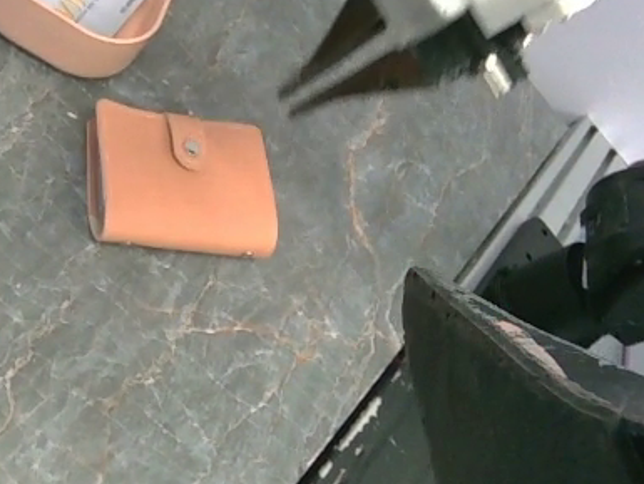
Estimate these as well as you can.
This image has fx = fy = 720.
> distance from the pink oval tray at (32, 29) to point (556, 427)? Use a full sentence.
The actual distance between the pink oval tray at (32, 29) and point (556, 427) is close to 13.2 inches.
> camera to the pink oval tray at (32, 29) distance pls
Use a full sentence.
The distance between the camera and the pink oval tray at (32, 29) comes out to 13.7 inches.
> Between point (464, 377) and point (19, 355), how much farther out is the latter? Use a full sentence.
The front-to-back separation from point (464, 377) back to point (19, 355) is 7.3 inches.
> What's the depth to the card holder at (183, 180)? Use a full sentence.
Measured from the camera, the card holder at (183, 180) is 14.7 inches away.
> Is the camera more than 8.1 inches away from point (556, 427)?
no
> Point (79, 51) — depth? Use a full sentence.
Point (79, 51) is at a depth of 14.1 inches.
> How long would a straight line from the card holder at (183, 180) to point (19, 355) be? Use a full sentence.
Taking depth into account, the card holder at (183, 180) and point (19, 355) are 4.8 inches apart.
